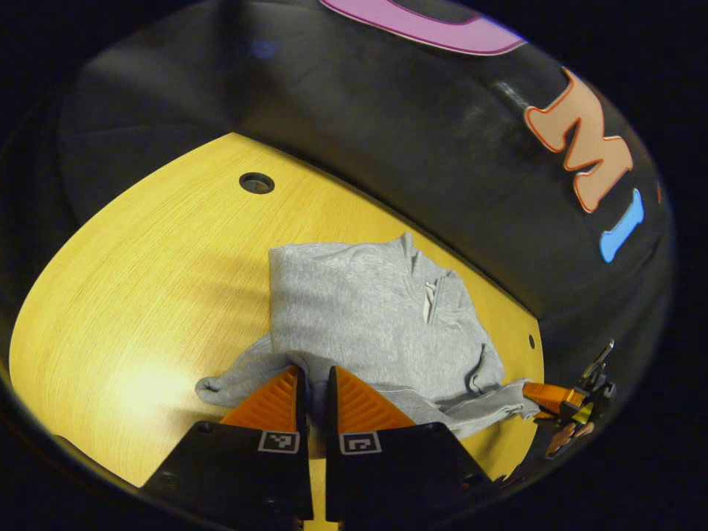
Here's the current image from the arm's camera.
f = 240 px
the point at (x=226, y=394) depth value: 12.4 cm
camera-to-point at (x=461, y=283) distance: 37.2 cm
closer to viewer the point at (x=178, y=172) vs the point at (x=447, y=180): The point at (x=178, y=172)
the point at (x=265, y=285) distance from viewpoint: 21.8 cm
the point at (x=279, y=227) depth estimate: 27.0 cm
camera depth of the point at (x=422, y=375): 24.9 cm
